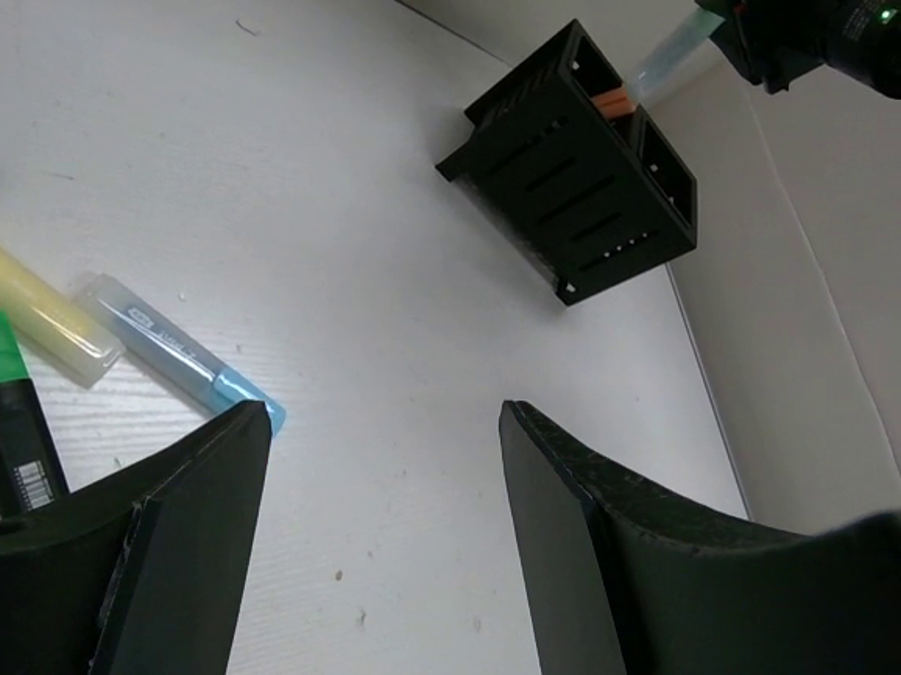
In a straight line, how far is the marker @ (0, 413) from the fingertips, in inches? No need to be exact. 7 in
